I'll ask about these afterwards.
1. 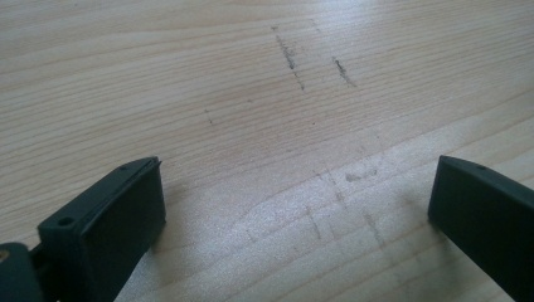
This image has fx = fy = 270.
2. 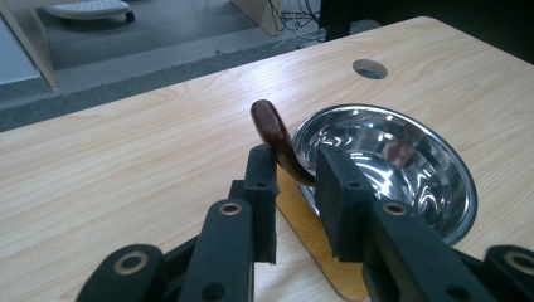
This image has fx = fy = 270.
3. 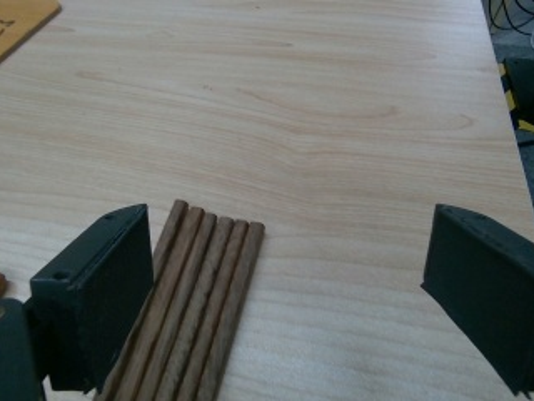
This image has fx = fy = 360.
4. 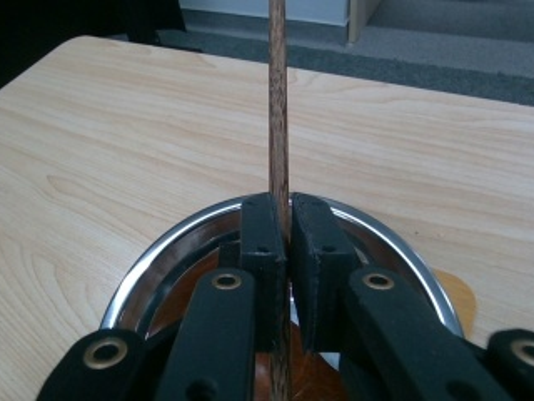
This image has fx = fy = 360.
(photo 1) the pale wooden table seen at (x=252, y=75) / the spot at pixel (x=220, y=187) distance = 54mm
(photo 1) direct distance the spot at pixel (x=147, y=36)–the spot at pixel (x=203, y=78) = 41mm
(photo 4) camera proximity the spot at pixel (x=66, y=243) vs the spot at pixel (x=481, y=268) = the spot at pixel (x=481, y=268)
